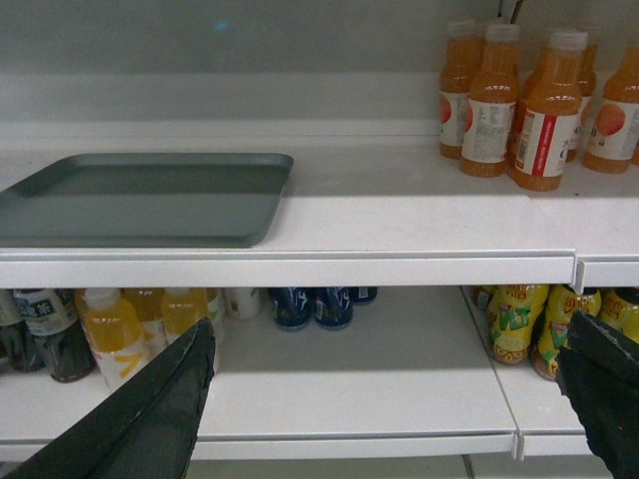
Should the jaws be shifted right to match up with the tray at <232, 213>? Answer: No.
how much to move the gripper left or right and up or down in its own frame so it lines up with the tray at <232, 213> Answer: 0.155m left, then 0.168m down.
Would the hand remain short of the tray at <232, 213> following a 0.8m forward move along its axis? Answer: No.
